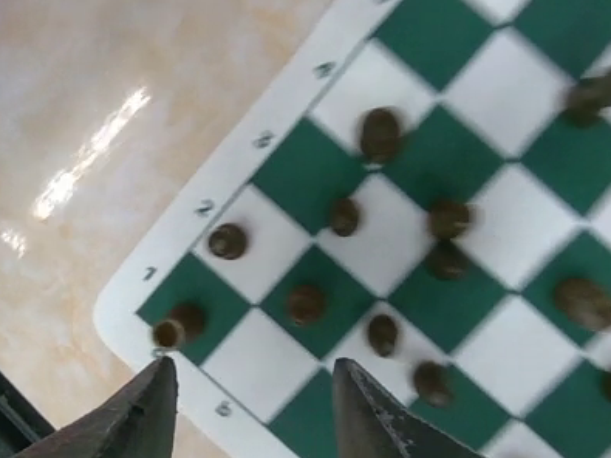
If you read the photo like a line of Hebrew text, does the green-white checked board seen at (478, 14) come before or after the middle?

before

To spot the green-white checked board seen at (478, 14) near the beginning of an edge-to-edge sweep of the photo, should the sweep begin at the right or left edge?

right

